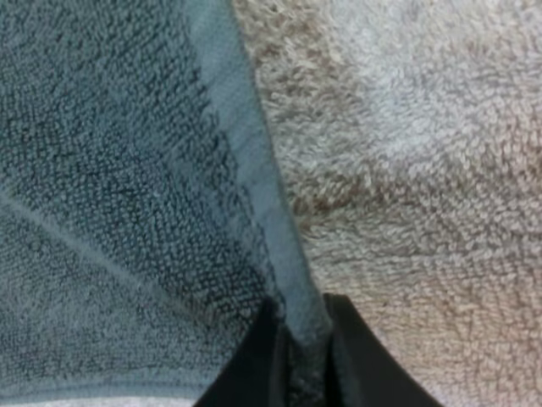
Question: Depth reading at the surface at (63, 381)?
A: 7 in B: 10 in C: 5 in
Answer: A: 7 in

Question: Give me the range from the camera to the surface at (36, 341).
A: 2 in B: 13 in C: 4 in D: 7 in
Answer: D: 7 in

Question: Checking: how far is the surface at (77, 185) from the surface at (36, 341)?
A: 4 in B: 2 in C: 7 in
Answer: B: 2 in

